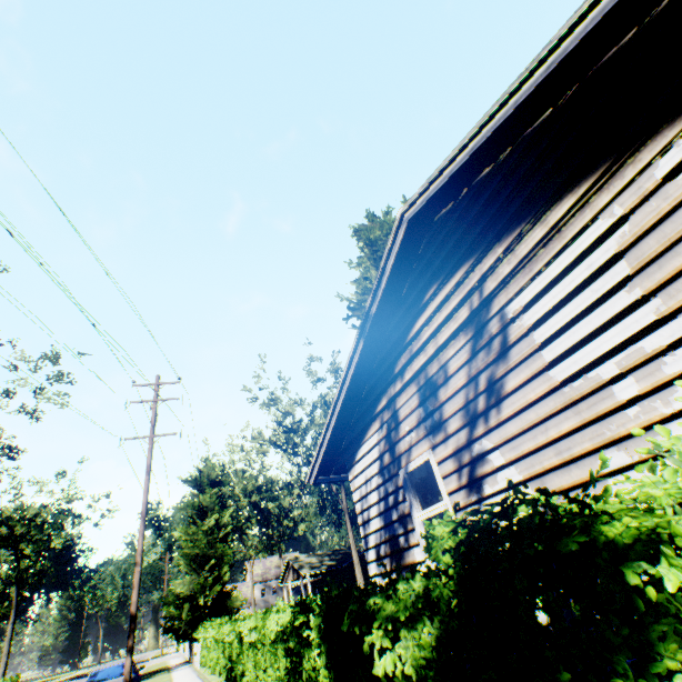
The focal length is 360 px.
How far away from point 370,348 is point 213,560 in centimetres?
3233

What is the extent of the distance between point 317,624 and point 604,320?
4.92 meters

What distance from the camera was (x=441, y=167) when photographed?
15.8ft

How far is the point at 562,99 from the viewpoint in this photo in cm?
396

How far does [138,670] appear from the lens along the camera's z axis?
1496cm

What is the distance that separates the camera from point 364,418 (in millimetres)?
7596

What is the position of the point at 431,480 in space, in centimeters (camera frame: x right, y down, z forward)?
(220, 341, 863)

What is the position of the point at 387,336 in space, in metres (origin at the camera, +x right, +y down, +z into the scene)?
(0.90, -0.09, 6.98)

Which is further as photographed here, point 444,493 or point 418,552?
point 418,552

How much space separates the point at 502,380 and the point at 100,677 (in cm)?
1836

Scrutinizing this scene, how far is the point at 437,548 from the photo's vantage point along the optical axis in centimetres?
274

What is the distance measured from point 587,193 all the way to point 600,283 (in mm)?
953

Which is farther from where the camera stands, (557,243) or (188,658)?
(188,658)

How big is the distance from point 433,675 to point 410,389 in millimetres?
3951

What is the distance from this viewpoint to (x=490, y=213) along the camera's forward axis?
15.7ft

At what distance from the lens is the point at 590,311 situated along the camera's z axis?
3.53 metres

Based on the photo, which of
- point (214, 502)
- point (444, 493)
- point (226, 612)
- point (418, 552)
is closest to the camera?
point (444, 493)

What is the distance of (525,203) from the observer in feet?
14.1

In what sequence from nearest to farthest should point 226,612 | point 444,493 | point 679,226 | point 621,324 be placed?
point 679,226 < point 621,324 < point 444,493 < point 226,612

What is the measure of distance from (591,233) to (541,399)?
69.7 inches

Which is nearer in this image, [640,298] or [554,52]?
[640,298]

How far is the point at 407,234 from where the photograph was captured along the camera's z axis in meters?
5.78

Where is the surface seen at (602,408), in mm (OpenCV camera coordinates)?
(2467, 639, 3372)
